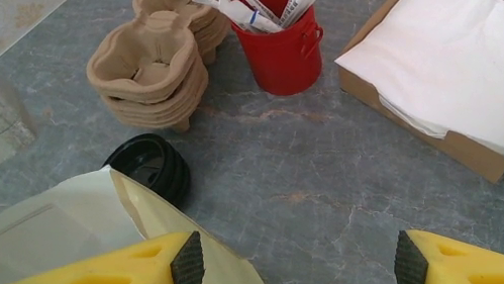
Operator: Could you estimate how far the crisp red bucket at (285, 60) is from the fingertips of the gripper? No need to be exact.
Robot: That's about 356 millimeters.
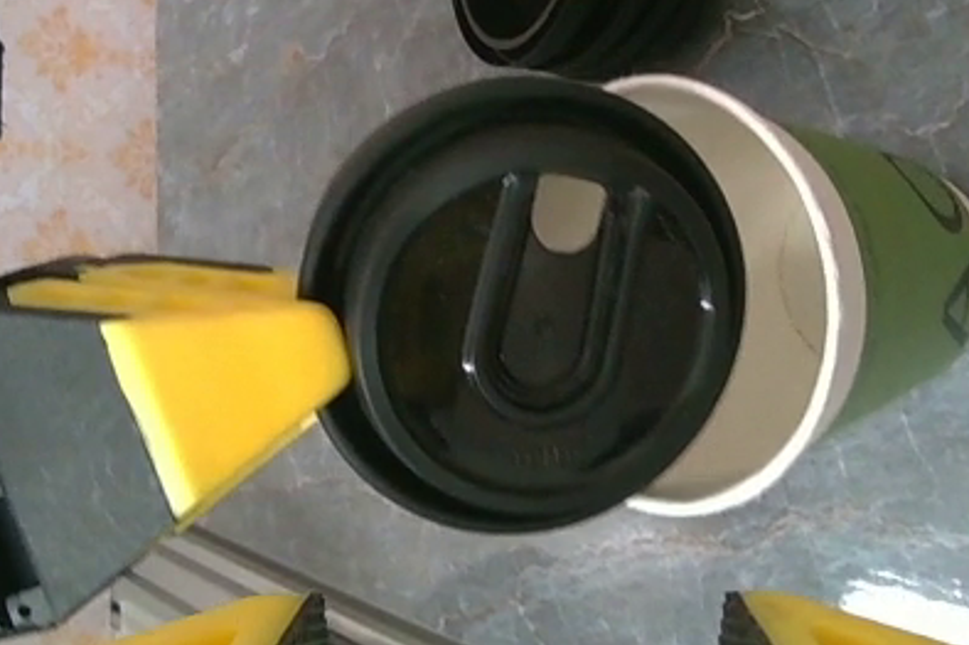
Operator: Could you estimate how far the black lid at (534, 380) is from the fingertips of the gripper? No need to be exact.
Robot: That's about 87 millimeters.
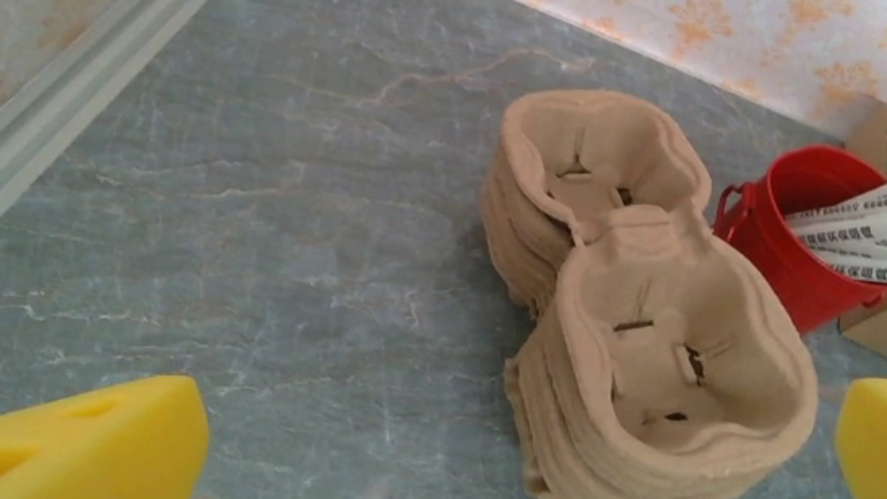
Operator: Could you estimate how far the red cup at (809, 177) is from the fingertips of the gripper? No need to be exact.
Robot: That's about 354 millimeters.
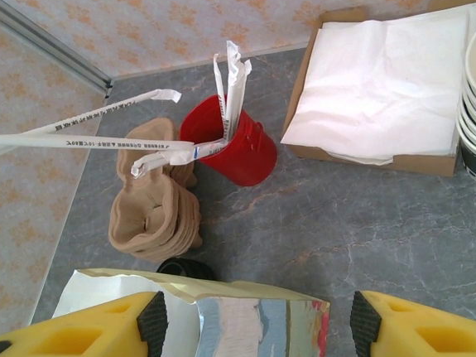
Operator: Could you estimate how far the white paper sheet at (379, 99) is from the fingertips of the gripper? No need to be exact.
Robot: That's about 376 millimeters.
